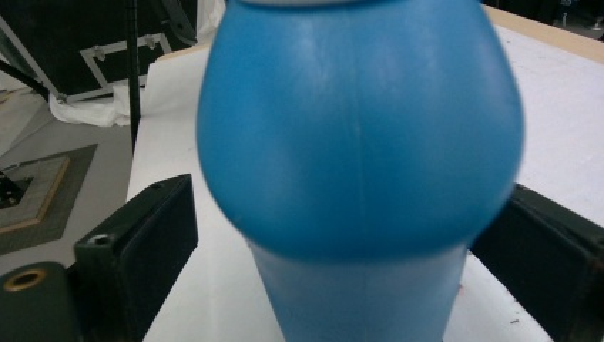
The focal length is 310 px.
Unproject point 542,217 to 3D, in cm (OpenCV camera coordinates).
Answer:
(5.5, 1.1, 7.0)

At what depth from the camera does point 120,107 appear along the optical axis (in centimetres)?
166.8

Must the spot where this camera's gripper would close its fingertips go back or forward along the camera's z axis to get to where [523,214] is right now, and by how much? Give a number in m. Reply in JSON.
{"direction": "back", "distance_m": 0.039}

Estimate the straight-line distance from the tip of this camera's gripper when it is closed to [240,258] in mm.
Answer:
128

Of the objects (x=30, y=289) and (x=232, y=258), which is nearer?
(x=30, y=289)

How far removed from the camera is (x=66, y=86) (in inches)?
65.14

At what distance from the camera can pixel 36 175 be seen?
1.436m

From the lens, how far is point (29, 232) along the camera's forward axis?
3.939 ft

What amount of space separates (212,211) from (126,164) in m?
1.402

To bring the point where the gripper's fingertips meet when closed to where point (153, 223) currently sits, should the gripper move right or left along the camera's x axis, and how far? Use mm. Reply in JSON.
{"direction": "left", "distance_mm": 43}

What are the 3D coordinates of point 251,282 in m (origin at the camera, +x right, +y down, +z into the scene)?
(-0.033, 0.073, 0.201)

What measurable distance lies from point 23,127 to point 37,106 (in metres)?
0.264

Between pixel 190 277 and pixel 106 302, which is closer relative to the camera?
pixel 106 302

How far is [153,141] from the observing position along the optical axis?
339 millimetres

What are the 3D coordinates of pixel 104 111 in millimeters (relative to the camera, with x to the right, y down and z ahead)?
(-1068, -319, 1670)

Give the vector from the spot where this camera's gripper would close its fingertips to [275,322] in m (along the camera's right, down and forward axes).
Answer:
(-0.024, 0.082, 0.068)

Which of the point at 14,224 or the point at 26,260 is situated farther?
the point at 14,224

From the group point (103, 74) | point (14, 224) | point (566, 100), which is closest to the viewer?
point (566, 100)

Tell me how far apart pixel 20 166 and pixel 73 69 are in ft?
1.806

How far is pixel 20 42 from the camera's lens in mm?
1477

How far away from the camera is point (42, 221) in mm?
1236

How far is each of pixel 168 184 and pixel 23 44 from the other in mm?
2010

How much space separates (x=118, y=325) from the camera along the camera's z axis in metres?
0.062

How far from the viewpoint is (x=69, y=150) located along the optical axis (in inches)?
62.59

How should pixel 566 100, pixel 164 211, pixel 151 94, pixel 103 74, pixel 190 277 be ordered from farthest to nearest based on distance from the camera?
pixel 103 74 → pixel 151 94 → pixel 566 100 → pixel 190 277 → pixel 164 211

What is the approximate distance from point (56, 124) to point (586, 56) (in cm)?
229.8

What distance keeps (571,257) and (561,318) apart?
14 mm
